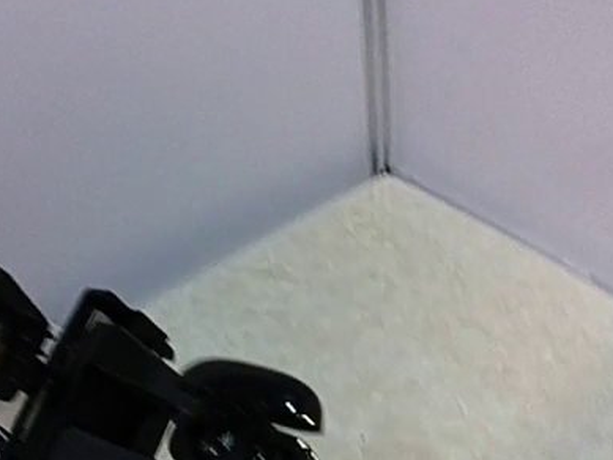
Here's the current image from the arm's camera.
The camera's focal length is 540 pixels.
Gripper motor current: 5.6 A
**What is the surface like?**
Pale, cream-coloured and mottled.

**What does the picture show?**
A black robot gripper reaches in from the lower left over an empty, pale mottled surface, with two plain light walls meeting at a corner behind it.

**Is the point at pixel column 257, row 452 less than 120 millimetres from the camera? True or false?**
false

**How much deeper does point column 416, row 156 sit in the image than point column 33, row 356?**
Along the optical axis, point column 416, row 156 is offset behind point column 33, row 356 by 697 millimetres.

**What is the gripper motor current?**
5.6 A

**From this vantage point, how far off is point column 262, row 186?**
Point column 262, row 186 lies at roughly 812 millimetres from the camera.

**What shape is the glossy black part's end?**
It is smooth and rounded.

